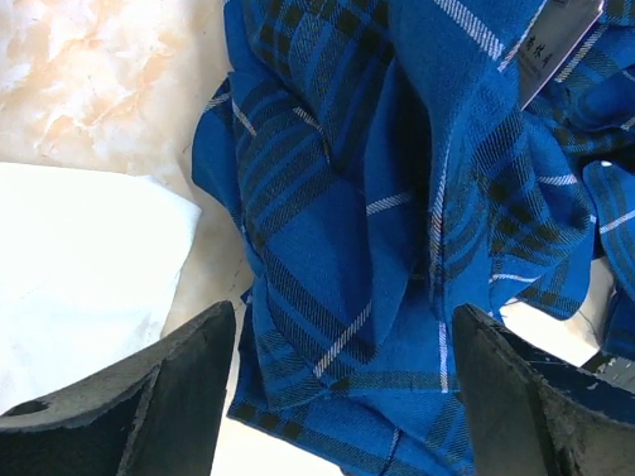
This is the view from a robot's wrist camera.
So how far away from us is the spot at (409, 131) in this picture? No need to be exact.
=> Depth: 0.16 metres.
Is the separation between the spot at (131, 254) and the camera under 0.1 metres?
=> No.
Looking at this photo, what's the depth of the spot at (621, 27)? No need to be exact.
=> About 0.18 metres from the camera.
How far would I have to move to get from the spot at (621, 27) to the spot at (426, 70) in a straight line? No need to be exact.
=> About 0.12 metres, straight-line.
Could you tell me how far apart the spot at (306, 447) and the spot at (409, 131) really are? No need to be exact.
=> It comes to 0.13 metres.
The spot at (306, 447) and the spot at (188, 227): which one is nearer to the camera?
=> The spot at (306, 447) is closer.
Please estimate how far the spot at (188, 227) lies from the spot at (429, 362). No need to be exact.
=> approx 0.12 metres
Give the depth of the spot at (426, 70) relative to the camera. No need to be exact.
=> About 0.12 metres.
